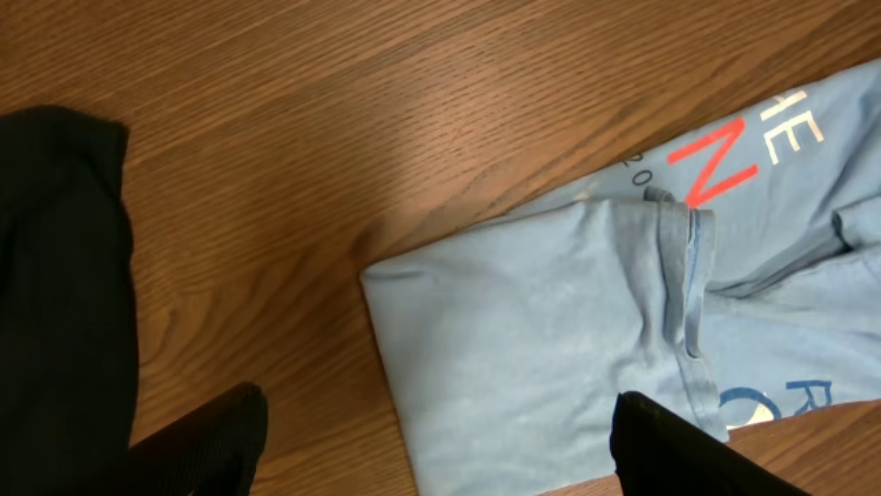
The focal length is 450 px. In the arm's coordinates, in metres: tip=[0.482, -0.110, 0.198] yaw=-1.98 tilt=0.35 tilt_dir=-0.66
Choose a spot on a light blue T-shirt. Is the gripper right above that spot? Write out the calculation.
Light blue T-shirt: pixel (613, 291)
Spot straight below the gripper: (412, 263)
Offset right in the picture: about 0.138 m
Offset up in the picture: about -0.020 m
Picture right, in the arm's axes = (cos(yaw), sin(yaw)) = (cos(-1.98), sin(-1.98)) = (-0.398, -0.917)
Picture up, in the arm's axes = (-sin(yaw), cos(yaw)) = (0.917, -0.398)
Move = offset right * picture right + offset up * picture up = 0.138 * (-0.398, -0.917) + (-0.020) * (0.917, -0.398) = (-0.073, -0.119) m
New position = tip + move = (0.482, -0.110) + (-0.073, -0.119) = (0.409, -0.229) m
Distance to move = sqrt((-0.073)^2 + (-0.119)^2) = 0.140 m
Lined up (within 0.02 m)? 0.140 >= 0.02, so no
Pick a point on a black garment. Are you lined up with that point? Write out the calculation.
Black garment: pixel (69, 338)
Spot straight below the gripper: (412, 263)
Offset right in the picture: about -0.210 m
Offset up in the picture: about -0.044 m
Picture right, in the arm's axes = (cos(yaw), sin(yaw)) = (cos(-1.98), sin(-1.98)) = (-0.398, -0.917)
Picture up, in the arm's axes = (-sin(yaw), cos(yaw)) = (0.917, -0.398)
Move = offset right * picture right + offset up * picture up = -0.210 * (-0.398, -0.917) + (-0.044) * (0.917, -0.398) = (0.043, 0.210) m
New position = tip + move = (0.482, -0.110) + (0.043, 0.210) = (0.525, 0.100) m
Distance to move = sqrt(0.043^2 + 0.210^2) = 0.214 m
Lined up (within 0.02 m)? 0.214 >= 0.02, so no
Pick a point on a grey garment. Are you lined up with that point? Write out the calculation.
Grey garment: pixel (537, 312)
Spot straight below the gripper: (412, 263)
Offset right in the picture: about 0.085 m
Offset up in the picture: about -0.034 m
Picture right, in the arm's axes = (cos(yaw), sin(yaw)) = (cos(-1.98), sin(-1.98)) = (-0.398, -0.917)
Picture up, in the arm's axes = (-sin(yaw), cos(yaw)) = (0.917, -0.398)
Move = offset right * picture right + offset up * picture up = 0.085 * (-0.398, -0.917) + (-0.034) * (0.917, -0.398) = (-0.065, -0.064) m
New position = tip + move = (0.482, -0.110) + (-0.065, -0.064) = (0.417, -0.174) m
Distance to move = sqrt((-0.065)^2 + (-0.064)^2) = 0.091 m
Lined up (within 0.02 m)? 0.091 >= 0.02, so no
